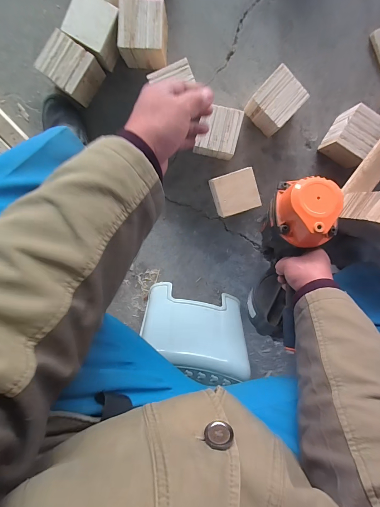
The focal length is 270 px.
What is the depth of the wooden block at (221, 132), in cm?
63.9
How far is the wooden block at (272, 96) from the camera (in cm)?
62.8
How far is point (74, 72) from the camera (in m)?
0.575
